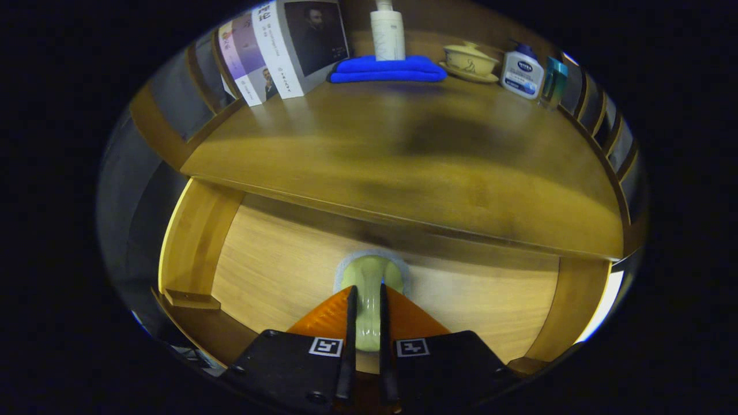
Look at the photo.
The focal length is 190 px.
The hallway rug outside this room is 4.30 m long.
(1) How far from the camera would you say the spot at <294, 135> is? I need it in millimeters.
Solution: 121 mm
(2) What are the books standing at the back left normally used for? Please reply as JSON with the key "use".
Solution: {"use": "reading"}
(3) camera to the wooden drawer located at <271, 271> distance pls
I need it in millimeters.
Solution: 199 mm
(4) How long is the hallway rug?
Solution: 4.30 m long
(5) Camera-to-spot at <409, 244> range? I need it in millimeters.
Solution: 201 mm
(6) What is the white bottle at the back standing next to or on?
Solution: The white bottle is at the folded blue cloth, next to the books.
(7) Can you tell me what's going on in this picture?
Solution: A gripper with orange and black fingers holds a pale green object over an open wooden drawer, with books, a blue cloth, bottles and a small lidded dish on the surface behind it.
